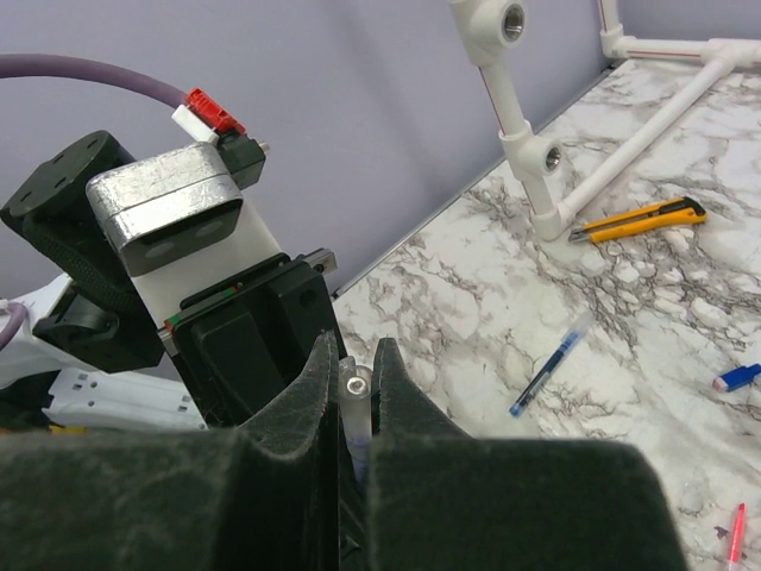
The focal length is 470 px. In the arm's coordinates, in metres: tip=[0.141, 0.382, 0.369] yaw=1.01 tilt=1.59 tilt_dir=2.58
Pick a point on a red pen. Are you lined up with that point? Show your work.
Red pen: at (735, 552)
Spot straight below the gripper: (568, 562)
Gap right in the picture ≈ 0.122 m
Gap up in the picture ≈ -0.004 m
Picture right, in the arm's axes = (cos(yaw), sin(yaw)) = (cos(1.01), sin(1.01)) = (0.532, 0.847)
Picture up, in the arm's axes = (-sin(yaw), cos(yaw)) = (-0.847, 0.532)
Move = gap right × picture right + gap up × picture up = 0.122 × (0.532, 0.847) + (-0.004) × (-0.847, 0.532) = (0.068, 0.101) m
New position = tip + move = (0.141, 0.382) + (0.068, 0.101) = (0.209, 0.483) m
Distance to move = √(0.068² + 0.101²) = 0.122 m
Lined up (within 0.02 m)? 0.122 ≥ 0.02, so no
